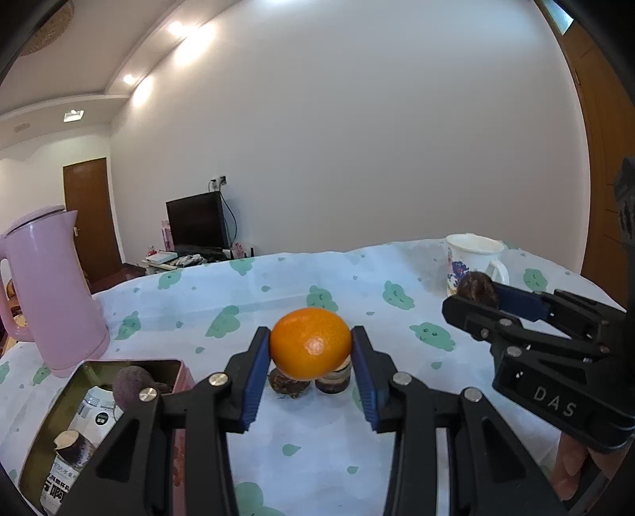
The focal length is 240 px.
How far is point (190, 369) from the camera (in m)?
0.239
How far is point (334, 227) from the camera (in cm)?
141.5
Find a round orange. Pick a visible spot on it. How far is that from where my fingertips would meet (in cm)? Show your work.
Where the fingertips would meet: pixel (310, 334), depth ≈ 13.1 cm
Round orange: pixel (309, 341), depth ≈ 10.2 cm
Ahead = object depth - fingertip depth = 10.2 - 13.1 = -2.9 cm
Right of the fingertips ≈ 0.0 cm
Down from the fingertips ≈ -0.5 cm
Distance = √(ahead² + right² + down²) = √((-2.9)² + 0.0² + (-0.5)²) = 2.9 cm
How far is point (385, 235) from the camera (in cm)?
129.1
